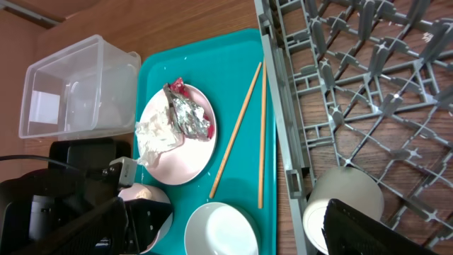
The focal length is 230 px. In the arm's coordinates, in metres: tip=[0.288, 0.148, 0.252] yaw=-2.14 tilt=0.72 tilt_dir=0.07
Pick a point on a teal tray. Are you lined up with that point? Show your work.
Teal tray: at (214, 63)
Where the gripper would land if it went straight down: (298, 179)
Error right in the picture ≈ -0.158 m
Error up in the picture ≈ 0.192 m
Picture right, in the arm's axes = (cos(yaw), sin(yaw)) = (cos(-2.14), sin(-2.14)) = (-0.539, -0.842)
Picture up, in the arm's axes = (-sin(yaw), cos(yaw)) = (0.842, -0.539)
Move = error right × picture right + error up × picture up = -0.158 × (-0.539, -0.842) + 0.192 × (0.842, -0.539) = (0.247, 0.030) m
Goal = tip + move = (0.288, 0.148) + (0.247, 0.030) = (0.535, 0.178) m
Length of the move = √(0.247² + 0.030²) = 0.249 m
Lined up (within 0.02 m)? 0.249 ≥ 0.02, so no
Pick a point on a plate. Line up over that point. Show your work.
Plate: at (182, 162)
Where the gripper would land if it went straight down: (298, 179)
Error right in the picture ≈ -0.223 m
Error up in the picture ≈ 0.012 m
Picture right, in the arm's axes = (cos(yaw), sin(yaw)) = (cos(-2.14), sin(-2.14)) = (-0.539, -0.842)
Picture up, in the arm's axes = (-sin(yaw), cos(yaw)) = (0.842, -0.539)
Move = error right × picture right + error up × picture up = -0.223 × (-0.539, -0.842) + 0.012 × (0.842, -0.539) = (0.130, 0.181) m
Goal = tip + move = (0.288, 0.148) + (0.130, 0.181) = (0.418, 0.329) m
Length of the move = √(0.130² + 0.181²) = 0.223 m
Lined up already (within 0.02 m)? 0.223 ≥ 0.02, so no
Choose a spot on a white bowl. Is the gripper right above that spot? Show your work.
White bowl: at (219, 234)
Where the gripper would land if it went straight down: (298, 179)
Error right in the picture ≈ -0.142 m
Error up in the picture ≈ -0.103 m
Picture right, in the arm's axes = (cos(yaw), sin(yaw)) = (cos(-2.14), sin(-2.14)) = (-0.539, -0.842)
Picture up, in the arm's axes = (-sin(yaw), cos(yaw)) = (0.842, -0.539)
Move = error right × picture right + error up × picture up = -0.142 × (-0.539, -0.842) + (-0.103) × (0.842, -0.539) = (-0.010, 0.175) m
Goal = tip + move = (0.288, 0.148) + (-0.010, 0.175) = (0.278, 0.323) m
Length of the move = √((-0.010)² + 0.175²) = 0.175 m
Lined up (within 0.02 m)? 0.175 ≥ 0.02, so no
